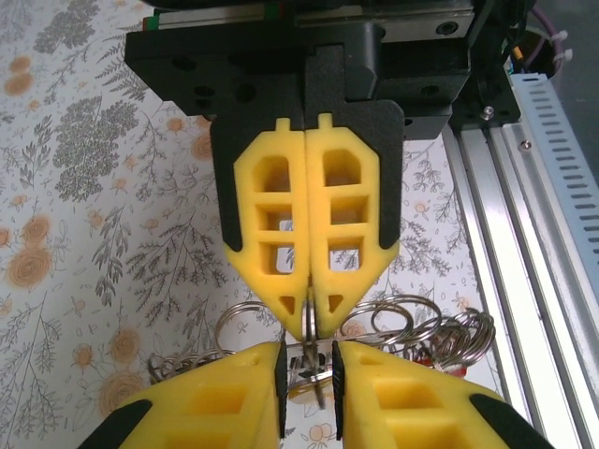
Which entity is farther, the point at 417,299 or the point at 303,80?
the point at 417,299

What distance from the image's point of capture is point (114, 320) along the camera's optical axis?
33.4 centimetres

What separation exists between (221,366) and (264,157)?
5.4 centimetres

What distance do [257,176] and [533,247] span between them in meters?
0.31

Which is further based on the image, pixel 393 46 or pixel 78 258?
pixel 78 258

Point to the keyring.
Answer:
[311,354]

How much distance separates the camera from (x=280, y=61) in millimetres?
102

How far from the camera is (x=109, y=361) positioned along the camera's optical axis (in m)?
0.32

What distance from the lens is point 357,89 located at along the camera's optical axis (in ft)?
0.31

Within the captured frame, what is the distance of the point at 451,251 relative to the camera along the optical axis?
0.33 meters

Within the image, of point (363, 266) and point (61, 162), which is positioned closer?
point (363, 266)

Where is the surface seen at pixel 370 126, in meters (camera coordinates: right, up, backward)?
(0.018, 0.026, -0.096)

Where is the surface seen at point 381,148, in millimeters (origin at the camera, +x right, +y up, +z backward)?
(21, 20, -97)

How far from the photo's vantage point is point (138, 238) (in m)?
0.37

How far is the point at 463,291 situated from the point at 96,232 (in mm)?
362

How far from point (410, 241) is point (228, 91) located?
26.0 cm

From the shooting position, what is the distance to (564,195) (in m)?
0.34

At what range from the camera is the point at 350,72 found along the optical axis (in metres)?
0.10
